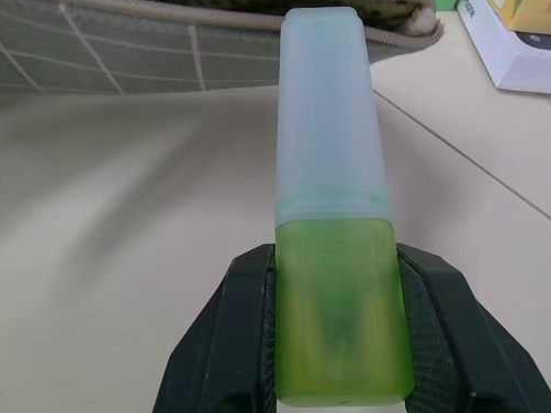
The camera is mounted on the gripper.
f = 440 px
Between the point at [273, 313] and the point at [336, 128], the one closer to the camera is the point at [273, 313].
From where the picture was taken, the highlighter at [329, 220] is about 3.5in away.
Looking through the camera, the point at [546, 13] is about 11.5in away.
